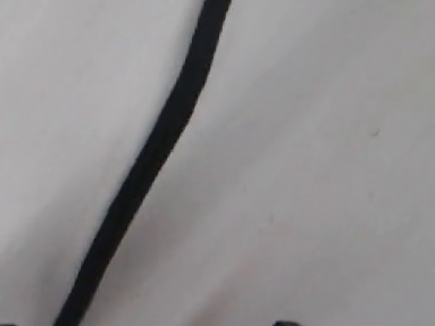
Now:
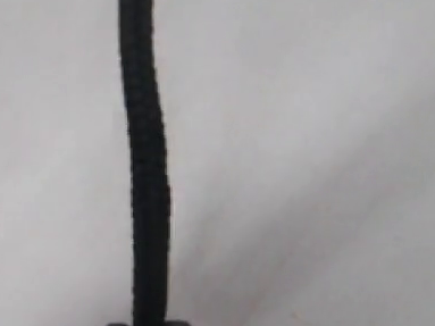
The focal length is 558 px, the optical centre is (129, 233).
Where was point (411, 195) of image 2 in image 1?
[205, 93]
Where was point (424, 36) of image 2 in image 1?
out of view
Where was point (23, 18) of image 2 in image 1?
out of view
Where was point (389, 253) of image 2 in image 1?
[193, 146]
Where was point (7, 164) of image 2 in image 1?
out of view
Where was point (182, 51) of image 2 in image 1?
out of view
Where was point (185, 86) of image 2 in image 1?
out of view
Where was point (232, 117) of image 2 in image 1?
[44, 31]
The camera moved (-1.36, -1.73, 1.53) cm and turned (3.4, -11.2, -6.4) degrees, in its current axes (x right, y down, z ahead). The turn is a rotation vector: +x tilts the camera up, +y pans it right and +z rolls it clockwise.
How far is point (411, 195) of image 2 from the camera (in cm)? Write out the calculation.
Match in image 1: (205, 93)
Lens distortion: small
Corrected for the turn = (205, 93) rotated by (-3.4, 11.2, 6.4) degrees = (333, 138)
Disparity in x = 333 − 411 = -78 px
Pixels from centre = 333 − 129 = 204 px
Depth = (focal length × move right − pixels from centre × move ahead) ÷ disparity = (558 × (-1.36) − 204 × 1.53) ÷ (-78) = (-758.88 − 312.12) ÷ (-78) = -1071 ÷ (-78) = 13.7 cm
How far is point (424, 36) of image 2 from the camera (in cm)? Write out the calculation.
Match in image 1: out of view, so can't triangulate
Estimated depth ≈ 13.8 cm
